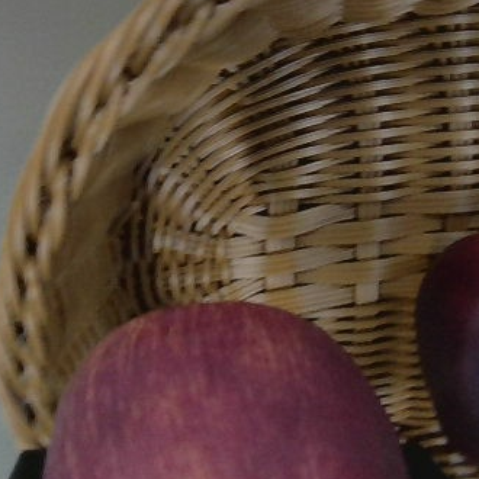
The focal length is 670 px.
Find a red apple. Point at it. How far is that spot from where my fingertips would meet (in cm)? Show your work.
Where the fingertips would meet: at (218, 475), depth ≈ 16.0 cm
Red apple: at (225, 444), depth ≈ 10.6 cm
Ahead = object depth − fingertip depth = 10.6 − 16.0 = -5.4 cm
Right of the fingertips ≈ -0.3 cm
Down from the fingertips ≈ -2.5 cm
Straight-line distance = √(ahead² + right² + down²) = √((-5.4)² + (-0.3)² + (-2.5)²) = 6.0 cm
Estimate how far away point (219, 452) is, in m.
0.105
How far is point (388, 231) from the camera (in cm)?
25.3
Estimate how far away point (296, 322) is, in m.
0.137
